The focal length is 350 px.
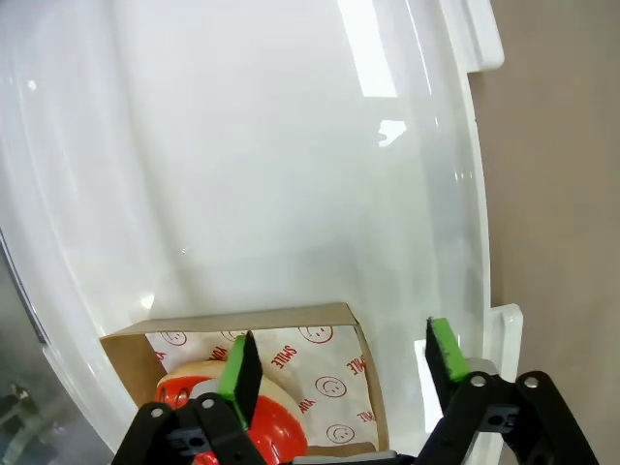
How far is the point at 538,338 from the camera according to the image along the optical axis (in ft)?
0.536

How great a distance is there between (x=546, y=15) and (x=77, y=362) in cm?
36.0

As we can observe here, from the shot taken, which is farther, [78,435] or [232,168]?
[78,435]

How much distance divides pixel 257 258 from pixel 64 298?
0.153 meters

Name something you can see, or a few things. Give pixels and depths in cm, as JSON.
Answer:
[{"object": "red donut", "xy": [276, 430], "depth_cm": 16.4}, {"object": "cardboard boat", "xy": [320, 363], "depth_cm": 17.8}]

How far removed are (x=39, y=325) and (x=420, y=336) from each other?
0.258 m

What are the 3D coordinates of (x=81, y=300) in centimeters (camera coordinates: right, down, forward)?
(-15.0, 4.2, 19.7)

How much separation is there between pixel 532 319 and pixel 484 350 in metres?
0.042

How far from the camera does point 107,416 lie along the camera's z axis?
0.757 ft

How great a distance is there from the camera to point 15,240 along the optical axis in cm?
18.6

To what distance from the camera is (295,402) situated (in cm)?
18.0

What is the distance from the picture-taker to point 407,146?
136 mm

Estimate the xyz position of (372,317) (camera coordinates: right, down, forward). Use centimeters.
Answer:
(3.1, 3.9, 16.5)

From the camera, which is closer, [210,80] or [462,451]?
[462,451]

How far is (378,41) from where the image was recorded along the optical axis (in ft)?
0.404

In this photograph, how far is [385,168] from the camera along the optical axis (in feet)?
0.462

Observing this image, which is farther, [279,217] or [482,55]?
[279,217]

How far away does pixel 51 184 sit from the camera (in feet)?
0.565
